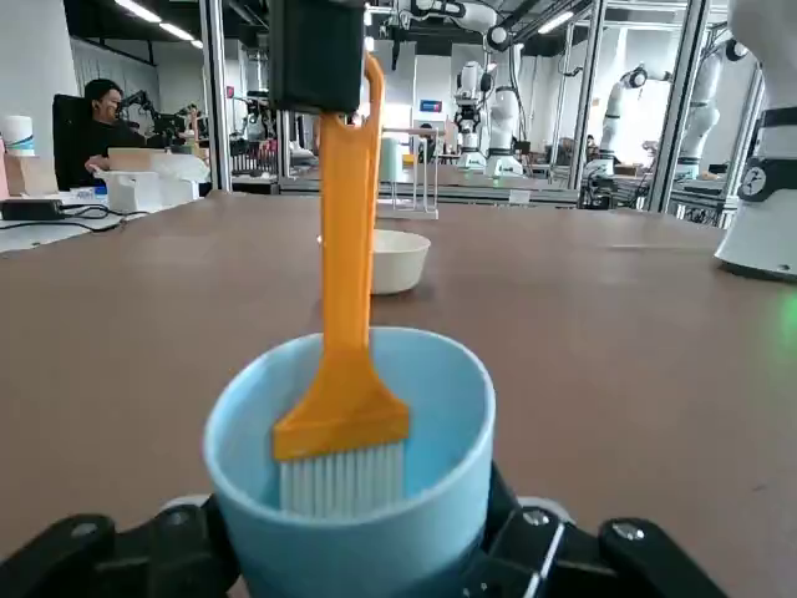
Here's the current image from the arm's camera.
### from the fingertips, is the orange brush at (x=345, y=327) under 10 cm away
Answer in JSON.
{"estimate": true}

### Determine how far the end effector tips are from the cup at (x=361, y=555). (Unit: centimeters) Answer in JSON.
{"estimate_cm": 7}

